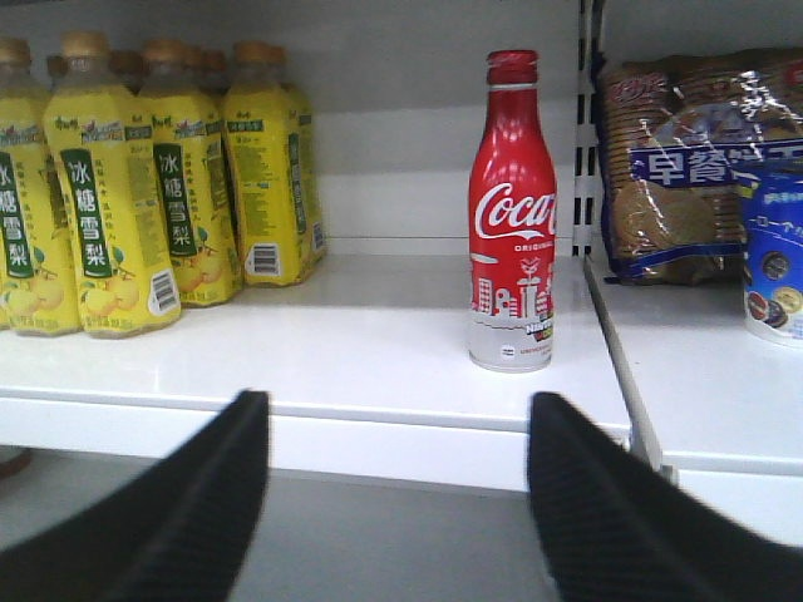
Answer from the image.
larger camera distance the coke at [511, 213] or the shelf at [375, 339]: shelf
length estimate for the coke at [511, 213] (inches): 7.1
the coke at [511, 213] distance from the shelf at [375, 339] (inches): 5.2
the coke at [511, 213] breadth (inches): 2.0
